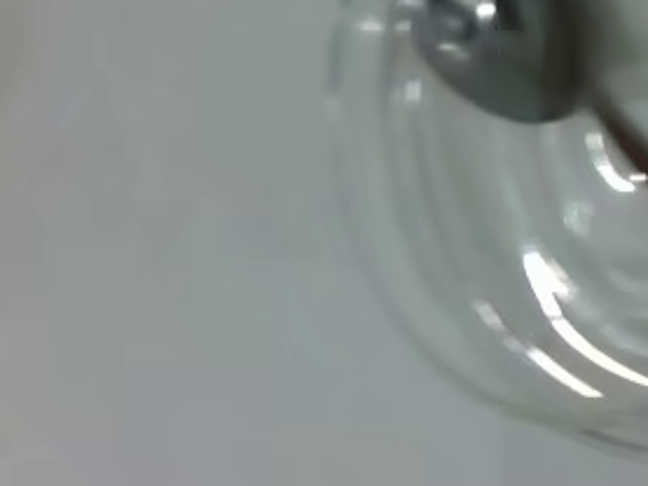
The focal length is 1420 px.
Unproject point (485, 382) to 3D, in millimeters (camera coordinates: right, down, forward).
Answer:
(24, 21, 210)

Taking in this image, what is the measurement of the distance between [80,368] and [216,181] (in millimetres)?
63

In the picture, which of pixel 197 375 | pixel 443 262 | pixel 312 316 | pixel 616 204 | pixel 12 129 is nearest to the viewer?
pixel 616 204

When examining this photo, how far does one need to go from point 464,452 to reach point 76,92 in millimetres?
113

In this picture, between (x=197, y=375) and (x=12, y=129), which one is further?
(x=12, y=129)

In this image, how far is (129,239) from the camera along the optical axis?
0.274 metres

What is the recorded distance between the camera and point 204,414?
264mm

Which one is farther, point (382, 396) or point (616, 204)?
point (382, 396)

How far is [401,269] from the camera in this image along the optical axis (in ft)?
0.721

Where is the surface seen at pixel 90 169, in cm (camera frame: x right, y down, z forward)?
(-4.6, -1.4, 28.1)

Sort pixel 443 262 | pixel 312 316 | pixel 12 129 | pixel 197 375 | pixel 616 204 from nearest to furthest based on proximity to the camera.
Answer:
pixel 616 204
pixel 443 262
pixel 312 316
pixel 197 375
pixel 12 129

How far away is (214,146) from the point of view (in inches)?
9.87

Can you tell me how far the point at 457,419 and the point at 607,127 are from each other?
0.180 ft

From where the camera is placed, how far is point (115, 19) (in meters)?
0.267

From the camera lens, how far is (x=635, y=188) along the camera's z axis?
0.184 metres

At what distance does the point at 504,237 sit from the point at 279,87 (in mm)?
53

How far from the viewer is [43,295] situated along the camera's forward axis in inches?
11.83

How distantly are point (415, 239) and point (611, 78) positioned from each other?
0.046 metres

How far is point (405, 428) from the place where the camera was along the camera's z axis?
225mm

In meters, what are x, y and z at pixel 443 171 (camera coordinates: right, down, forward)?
(0.018, -0.011, 0.210)

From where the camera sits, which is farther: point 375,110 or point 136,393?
point 136,393

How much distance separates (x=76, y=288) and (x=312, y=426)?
7.2cm

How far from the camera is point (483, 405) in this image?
212 millimetres
